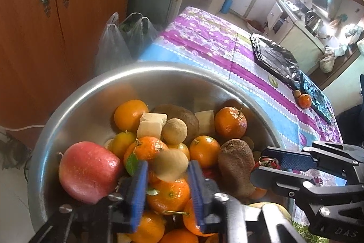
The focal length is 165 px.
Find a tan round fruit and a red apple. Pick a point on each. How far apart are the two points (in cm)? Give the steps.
Tan round fruit: pixel (170, 165), depth ≈ 10.9 cm
Red apple: pixel (88, 171), depth ≈ 11.9 cm
Gap across the image ≈ 6.6 cm
Depth gap = 11.9 - 10.9 = 1.0 cm
Distance = √(gap across the image² + depth gap²) = √(6.6² + 1.0²) = 6.7 cm
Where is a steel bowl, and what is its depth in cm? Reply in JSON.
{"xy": [61, 128], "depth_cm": 13.7}
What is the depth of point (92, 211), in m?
0.067
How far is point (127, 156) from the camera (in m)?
0.135
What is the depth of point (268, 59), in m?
0.394
